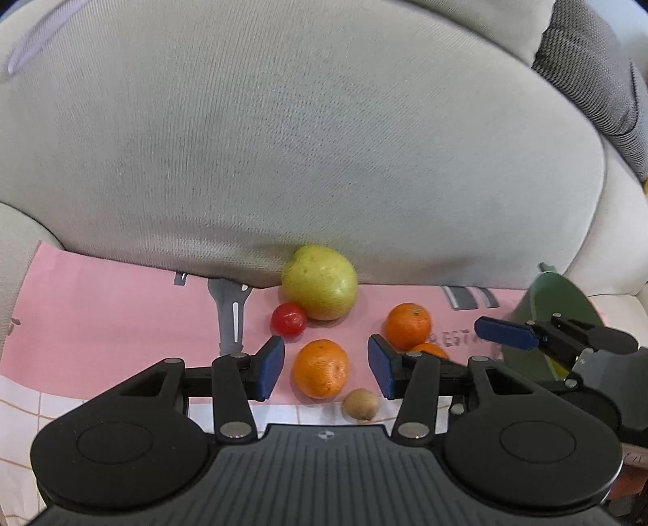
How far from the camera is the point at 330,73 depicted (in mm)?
209

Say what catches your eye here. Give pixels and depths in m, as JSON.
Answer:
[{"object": "small brown fruit", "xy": [361, 405], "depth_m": 0.210}, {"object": "yellow-green pear-like fruit", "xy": [320, 281], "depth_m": 0.255}, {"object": "woven backrest", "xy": [324, 142], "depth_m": 0.235}, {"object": "red tomato", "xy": [288, 319], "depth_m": 0.243}, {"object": "cloth", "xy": [101, 316], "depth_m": 0.204}]

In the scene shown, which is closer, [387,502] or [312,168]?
[387,502]

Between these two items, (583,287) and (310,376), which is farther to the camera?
(583,287)

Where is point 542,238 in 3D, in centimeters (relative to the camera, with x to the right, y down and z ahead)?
(31.0, -4.6, 35.1)

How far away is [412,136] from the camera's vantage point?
0.810ft

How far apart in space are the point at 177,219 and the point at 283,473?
0.246 meters

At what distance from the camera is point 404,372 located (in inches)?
4.04

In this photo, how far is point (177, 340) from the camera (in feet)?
0.697

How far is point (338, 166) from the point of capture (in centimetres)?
24.8

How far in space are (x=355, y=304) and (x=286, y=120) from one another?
0.613 feet

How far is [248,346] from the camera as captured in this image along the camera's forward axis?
8.98 inches

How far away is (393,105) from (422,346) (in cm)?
21.2

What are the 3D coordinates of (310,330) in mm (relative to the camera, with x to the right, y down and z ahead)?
(-14, 55, 268)

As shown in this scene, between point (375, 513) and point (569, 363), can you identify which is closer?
point (375, 513)

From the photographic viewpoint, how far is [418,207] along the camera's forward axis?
0.285m

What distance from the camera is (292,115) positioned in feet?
0.717

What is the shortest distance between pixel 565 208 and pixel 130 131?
53.5cm
